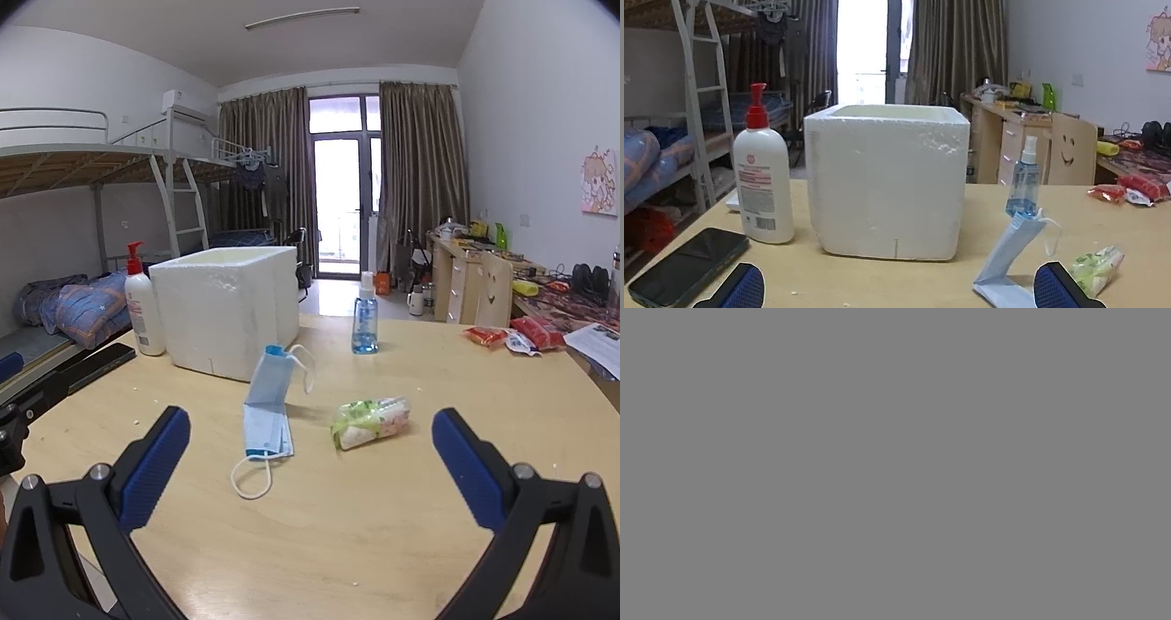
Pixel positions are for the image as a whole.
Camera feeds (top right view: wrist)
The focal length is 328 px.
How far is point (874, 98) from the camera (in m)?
3.793
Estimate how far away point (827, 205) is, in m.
0.347
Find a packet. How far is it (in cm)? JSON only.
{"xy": [1098, 267], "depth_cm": 28.8}
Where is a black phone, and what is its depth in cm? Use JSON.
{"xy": [689, 273], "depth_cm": 28.3}
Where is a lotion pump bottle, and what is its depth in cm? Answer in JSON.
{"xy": [763, 180], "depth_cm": 35.5}
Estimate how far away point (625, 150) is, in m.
1.025
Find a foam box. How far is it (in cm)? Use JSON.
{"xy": [888, 180], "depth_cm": 33.4}
